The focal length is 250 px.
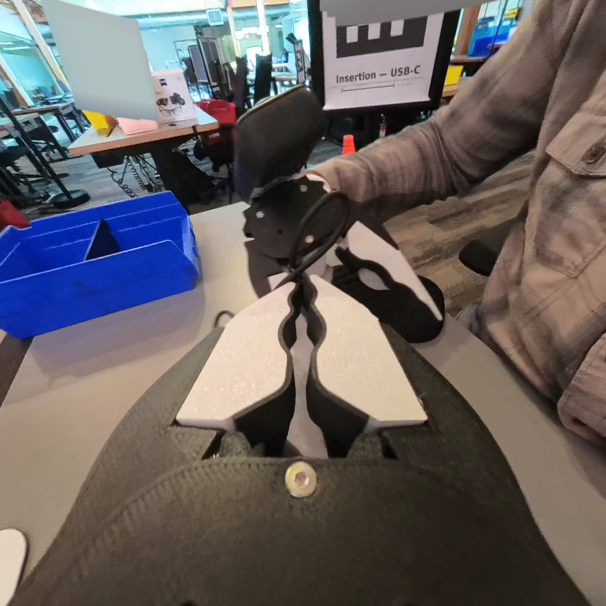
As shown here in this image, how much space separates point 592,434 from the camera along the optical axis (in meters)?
0.218

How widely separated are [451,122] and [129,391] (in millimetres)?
516

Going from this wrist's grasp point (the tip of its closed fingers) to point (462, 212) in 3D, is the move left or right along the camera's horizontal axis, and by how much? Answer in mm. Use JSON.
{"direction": "right", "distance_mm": 1275}

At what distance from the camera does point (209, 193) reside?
102.10 inches

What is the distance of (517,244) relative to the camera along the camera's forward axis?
0.301m

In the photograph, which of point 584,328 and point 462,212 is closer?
point 584,328

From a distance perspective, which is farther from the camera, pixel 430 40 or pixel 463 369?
pixel 430 40

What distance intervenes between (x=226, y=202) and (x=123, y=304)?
92.72 inches

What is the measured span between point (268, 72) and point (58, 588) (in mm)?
3435

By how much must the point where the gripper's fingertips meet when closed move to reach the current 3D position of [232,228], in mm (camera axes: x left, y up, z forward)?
(164, 161, 444)

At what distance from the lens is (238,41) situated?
469.7 cm

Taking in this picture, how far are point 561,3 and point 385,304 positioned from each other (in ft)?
1.012

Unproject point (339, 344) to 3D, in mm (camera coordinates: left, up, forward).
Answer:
(-12, -14, 85)

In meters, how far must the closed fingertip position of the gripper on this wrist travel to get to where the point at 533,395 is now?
0.290

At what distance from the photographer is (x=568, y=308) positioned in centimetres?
21.6

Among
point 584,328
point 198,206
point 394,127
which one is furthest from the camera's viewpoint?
point 198,206

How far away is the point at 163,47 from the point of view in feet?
16.077

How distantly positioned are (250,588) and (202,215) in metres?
0.713

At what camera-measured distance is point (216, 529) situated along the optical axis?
0.043 meters

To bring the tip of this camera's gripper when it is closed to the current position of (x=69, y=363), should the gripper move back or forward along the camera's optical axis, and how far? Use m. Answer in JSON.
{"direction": "forward", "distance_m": 0.208}

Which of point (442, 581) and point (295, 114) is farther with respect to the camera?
point (295, 114)

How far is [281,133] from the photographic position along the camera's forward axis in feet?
0.386

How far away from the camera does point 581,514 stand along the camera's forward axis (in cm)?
19.8

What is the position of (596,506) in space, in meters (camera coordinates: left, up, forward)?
(-0.232, -0.161, 0.201)

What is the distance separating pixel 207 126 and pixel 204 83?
7.588 feet

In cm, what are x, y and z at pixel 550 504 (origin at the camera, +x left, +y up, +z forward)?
(-19.9, -16.2, 20.4)

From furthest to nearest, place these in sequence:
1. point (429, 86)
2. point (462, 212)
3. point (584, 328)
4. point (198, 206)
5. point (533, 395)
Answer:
point (198, 206), point (462, 212), point (429, 86), point (533, 395), point (584, 328)
